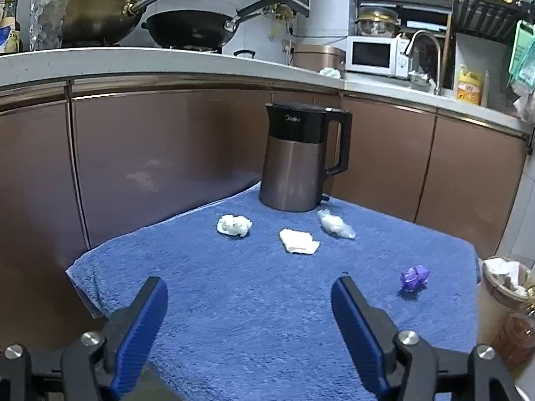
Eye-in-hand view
Query: In the real world, how wide is the kettle in metres? Digits only.
Result: 0.197
Query: Let me know the depth of the blue towel. (Unit: metres) Digits only.
Result: 0.304
Query: distance from the white tissue near x=296, y=242 to the kettle near x=294, y=174 in metres? Digits only.
Result: 0.183
